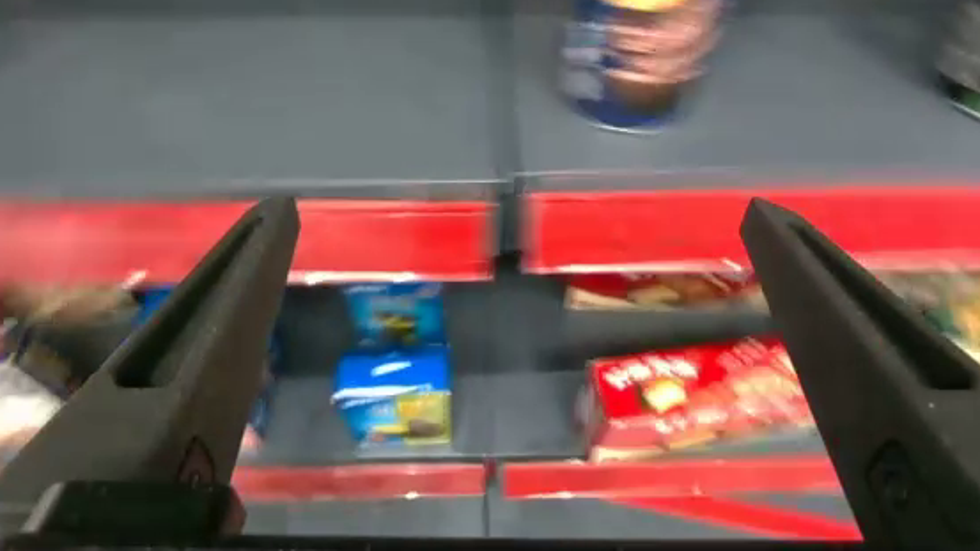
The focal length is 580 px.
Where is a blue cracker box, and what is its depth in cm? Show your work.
Location: (392, 383)
Edges: (332, 398), (449, 394)
Size in pixels = √((449 − 332)² + (398 − 394)²) = 117 px
True size ≈ 9.4 cm
Distance = focal length × true size / size in pixels = 580 × 9.4 / 117 = 46.6 cm
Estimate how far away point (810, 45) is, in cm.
31.2
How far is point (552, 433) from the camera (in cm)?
56.6
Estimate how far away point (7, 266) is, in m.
0.273
